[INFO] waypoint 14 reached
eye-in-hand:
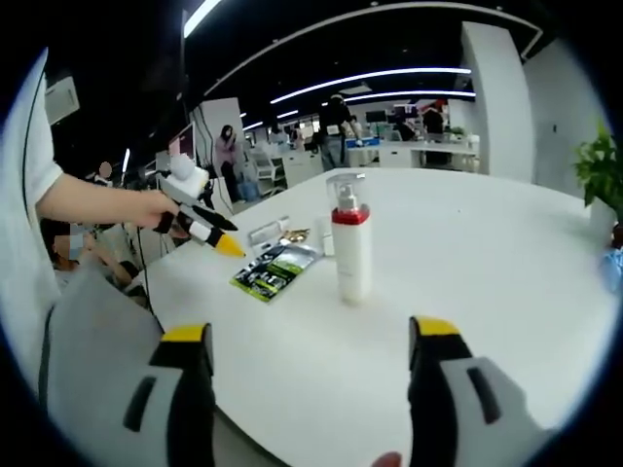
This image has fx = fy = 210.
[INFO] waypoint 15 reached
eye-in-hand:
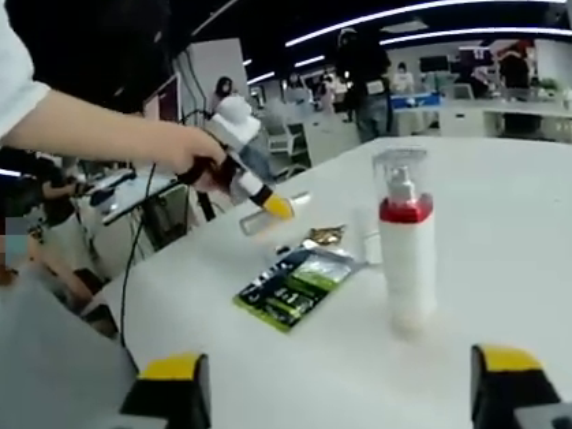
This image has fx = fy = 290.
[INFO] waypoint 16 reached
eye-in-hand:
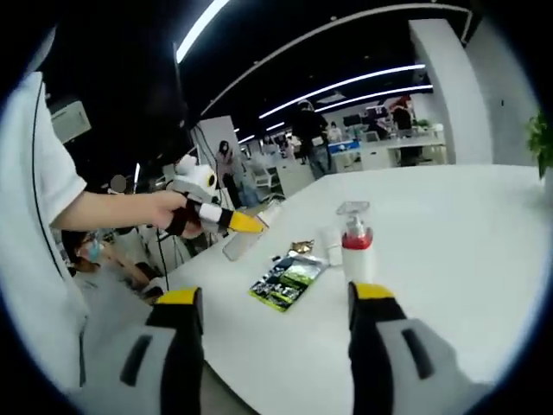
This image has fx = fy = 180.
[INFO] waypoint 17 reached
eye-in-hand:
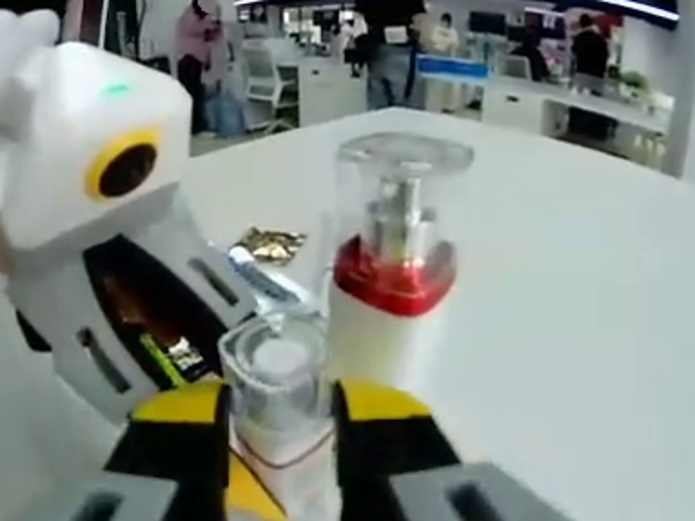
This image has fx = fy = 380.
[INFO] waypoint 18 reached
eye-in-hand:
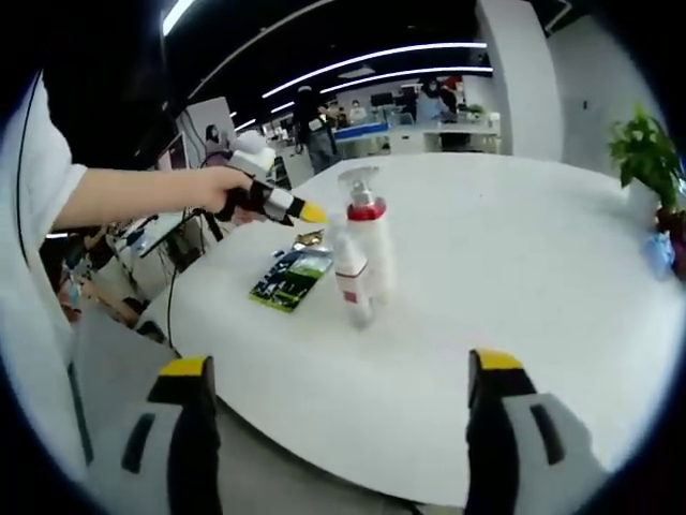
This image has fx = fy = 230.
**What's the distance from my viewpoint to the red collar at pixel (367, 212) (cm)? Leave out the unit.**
22.5

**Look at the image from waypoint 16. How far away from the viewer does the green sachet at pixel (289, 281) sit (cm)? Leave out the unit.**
34.8

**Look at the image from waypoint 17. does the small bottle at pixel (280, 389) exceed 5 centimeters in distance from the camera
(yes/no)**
yes

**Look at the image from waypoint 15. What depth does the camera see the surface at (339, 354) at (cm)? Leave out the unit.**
24.0

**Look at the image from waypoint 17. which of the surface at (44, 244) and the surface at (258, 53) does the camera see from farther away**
surface at (258, 53)

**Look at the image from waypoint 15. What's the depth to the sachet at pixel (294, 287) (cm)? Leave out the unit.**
35.6

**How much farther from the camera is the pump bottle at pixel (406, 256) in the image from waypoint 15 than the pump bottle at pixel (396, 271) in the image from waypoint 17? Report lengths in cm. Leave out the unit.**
8.4

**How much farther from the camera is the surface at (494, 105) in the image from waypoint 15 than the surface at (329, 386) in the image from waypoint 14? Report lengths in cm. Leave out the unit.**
177.7

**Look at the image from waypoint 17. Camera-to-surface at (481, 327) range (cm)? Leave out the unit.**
28.7

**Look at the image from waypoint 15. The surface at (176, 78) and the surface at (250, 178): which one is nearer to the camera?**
surface at (250, 178)

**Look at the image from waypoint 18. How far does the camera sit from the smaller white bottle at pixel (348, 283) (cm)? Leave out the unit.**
22.6

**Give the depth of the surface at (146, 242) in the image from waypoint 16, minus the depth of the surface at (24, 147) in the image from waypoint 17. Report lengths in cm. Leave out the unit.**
153.4

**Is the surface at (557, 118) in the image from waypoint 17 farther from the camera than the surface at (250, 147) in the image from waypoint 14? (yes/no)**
no

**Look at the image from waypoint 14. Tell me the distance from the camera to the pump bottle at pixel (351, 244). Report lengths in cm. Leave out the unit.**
21.9

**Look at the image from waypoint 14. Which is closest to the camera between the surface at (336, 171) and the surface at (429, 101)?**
surface at (336, 171)

